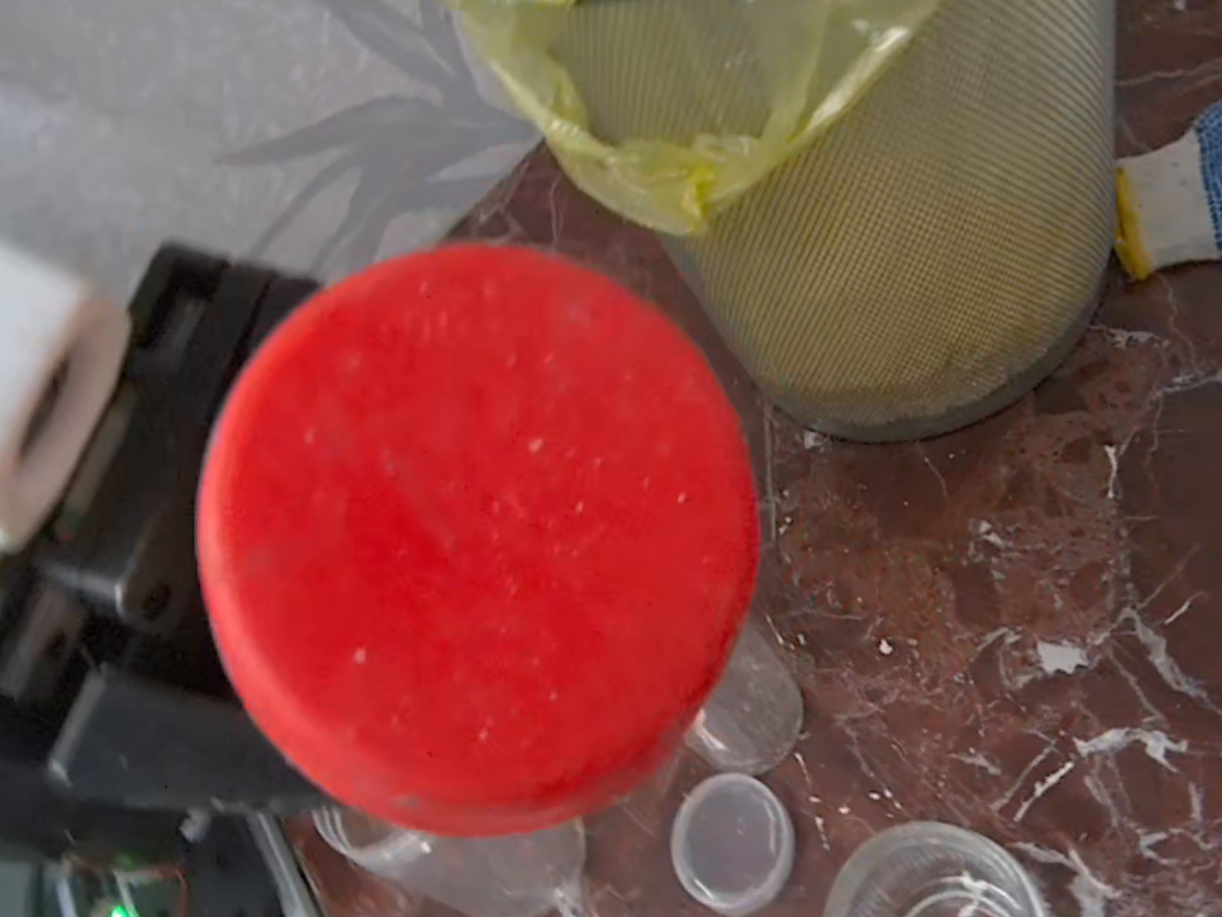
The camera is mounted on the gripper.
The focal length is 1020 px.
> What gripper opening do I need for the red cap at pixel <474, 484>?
0.061 m
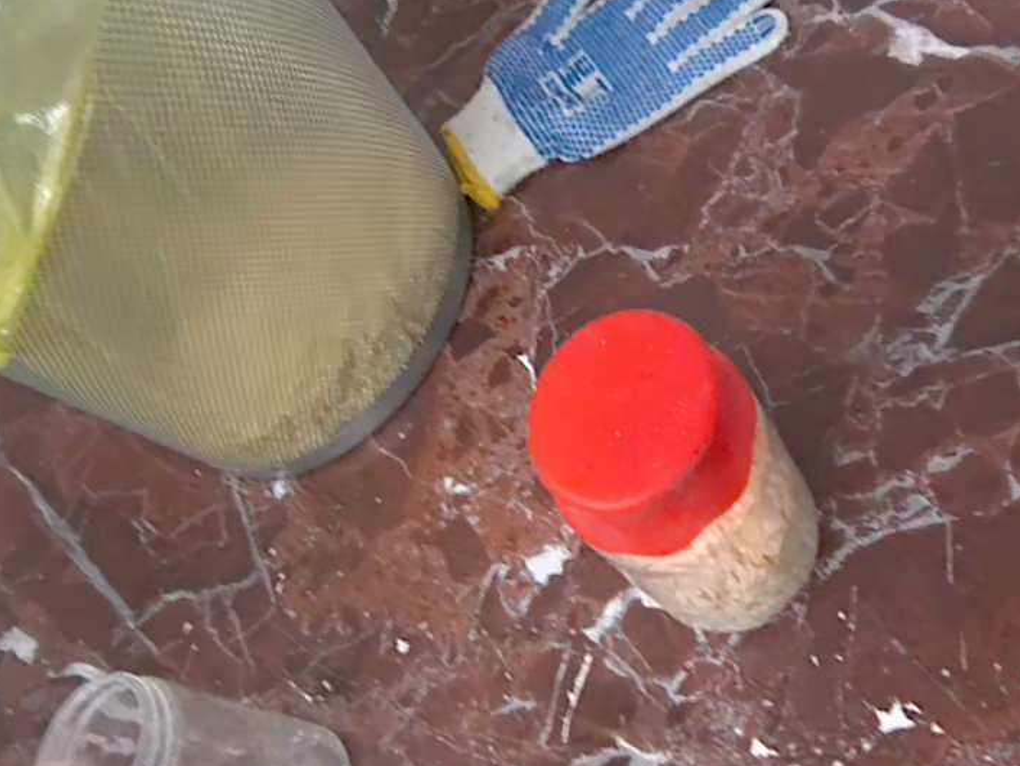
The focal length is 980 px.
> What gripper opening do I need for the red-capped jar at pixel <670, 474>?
0.066 m
